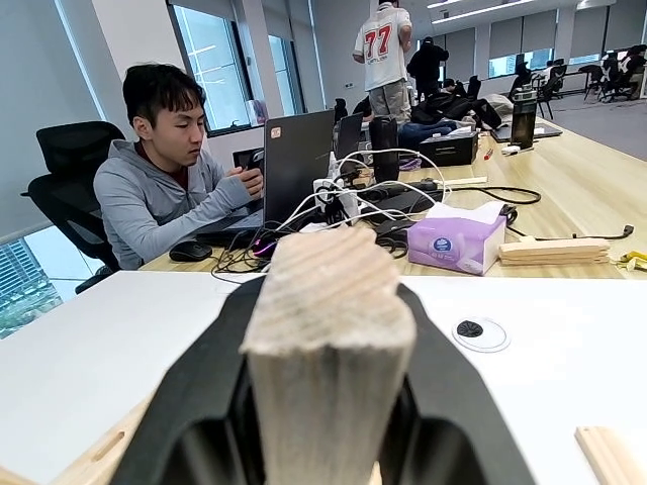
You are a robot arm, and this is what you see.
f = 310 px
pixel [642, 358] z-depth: 25 cm
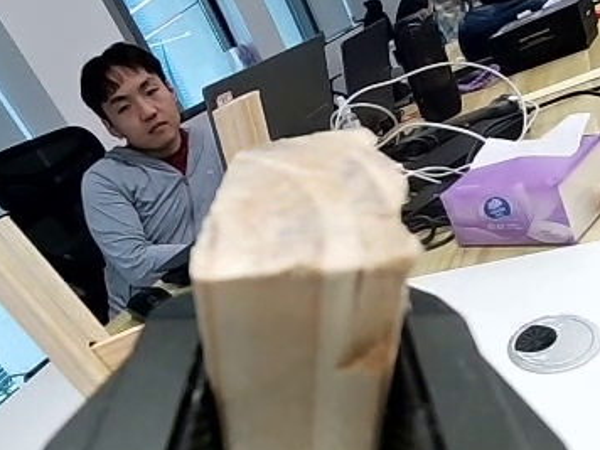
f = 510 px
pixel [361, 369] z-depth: 7 cm
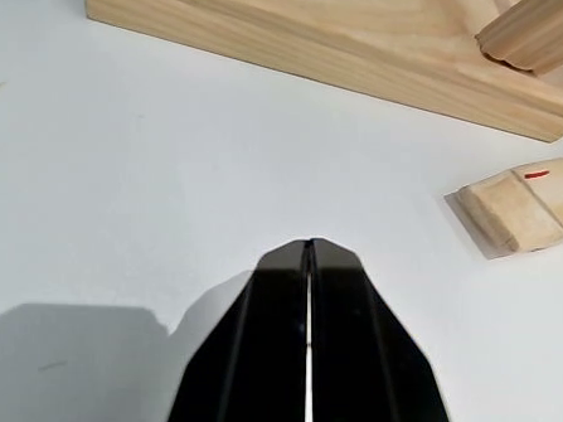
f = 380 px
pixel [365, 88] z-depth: 17 cm
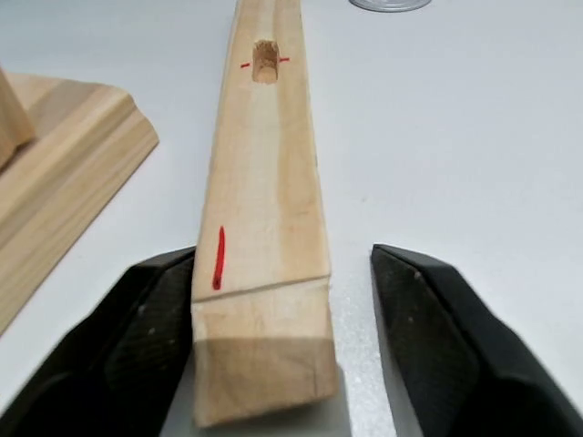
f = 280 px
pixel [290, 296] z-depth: 7 cm
